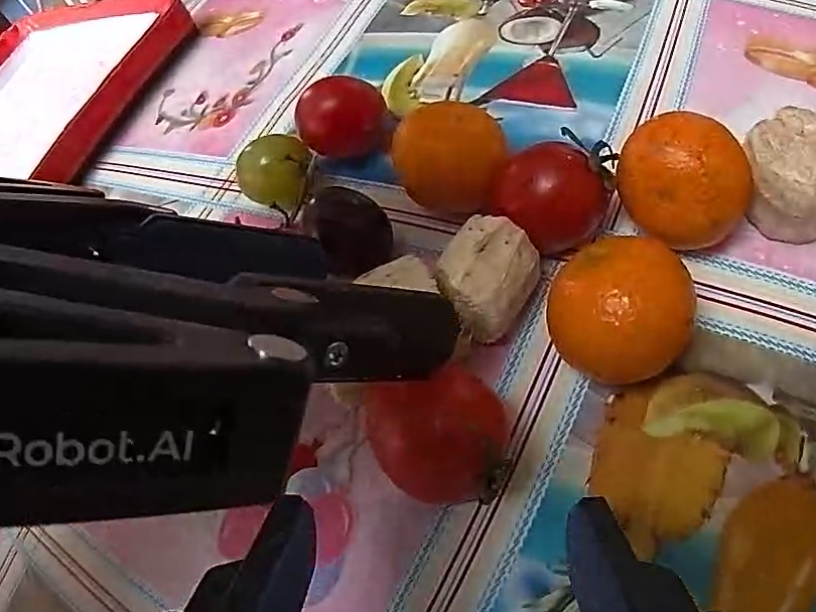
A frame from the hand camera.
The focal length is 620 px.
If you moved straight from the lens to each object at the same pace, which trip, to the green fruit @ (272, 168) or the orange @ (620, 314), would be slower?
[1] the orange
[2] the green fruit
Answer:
2
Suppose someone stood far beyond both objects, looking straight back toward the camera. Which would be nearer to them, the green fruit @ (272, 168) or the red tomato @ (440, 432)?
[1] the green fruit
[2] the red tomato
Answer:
1
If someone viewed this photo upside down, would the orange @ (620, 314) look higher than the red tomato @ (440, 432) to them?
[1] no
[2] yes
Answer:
1
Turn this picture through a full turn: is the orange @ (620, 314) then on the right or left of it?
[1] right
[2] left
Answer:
1
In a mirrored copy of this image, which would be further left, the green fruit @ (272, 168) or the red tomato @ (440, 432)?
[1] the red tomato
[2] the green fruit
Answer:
1
